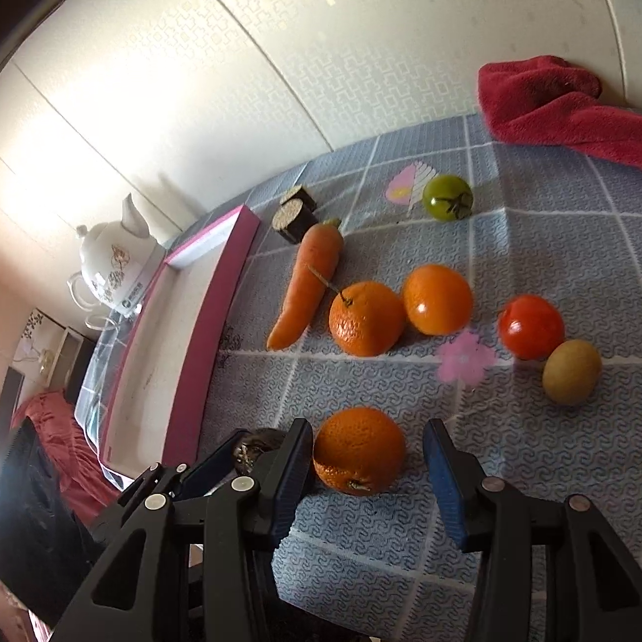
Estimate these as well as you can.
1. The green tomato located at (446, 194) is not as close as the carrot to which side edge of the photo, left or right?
left
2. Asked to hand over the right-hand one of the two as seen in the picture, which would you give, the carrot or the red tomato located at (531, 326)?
the red tomato
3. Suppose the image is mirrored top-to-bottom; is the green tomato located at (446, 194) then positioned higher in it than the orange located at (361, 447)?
no
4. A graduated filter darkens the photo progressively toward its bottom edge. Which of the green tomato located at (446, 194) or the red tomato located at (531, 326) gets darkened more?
the red tomato
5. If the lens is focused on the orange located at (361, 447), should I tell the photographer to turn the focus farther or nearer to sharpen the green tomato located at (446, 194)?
farther
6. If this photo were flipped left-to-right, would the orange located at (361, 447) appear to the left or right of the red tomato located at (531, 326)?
right
